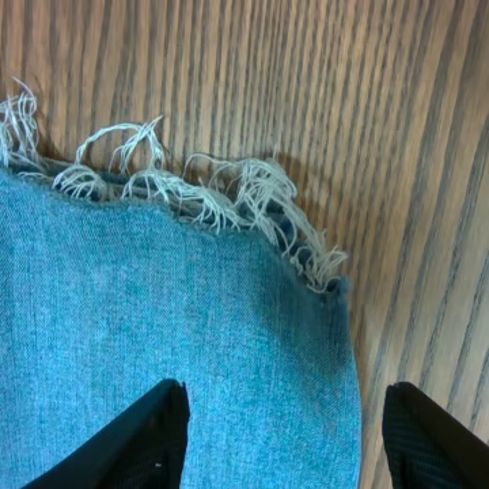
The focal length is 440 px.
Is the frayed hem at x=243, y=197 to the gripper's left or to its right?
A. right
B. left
B

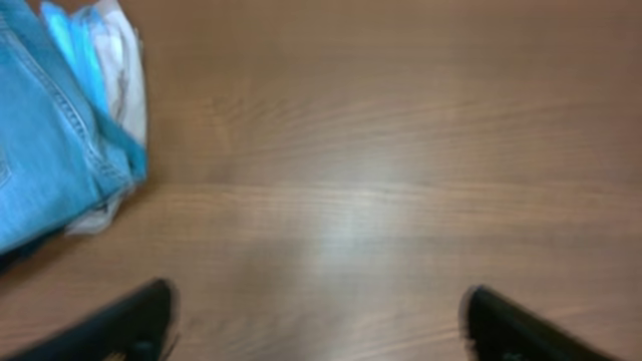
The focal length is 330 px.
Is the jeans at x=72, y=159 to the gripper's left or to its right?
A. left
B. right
A

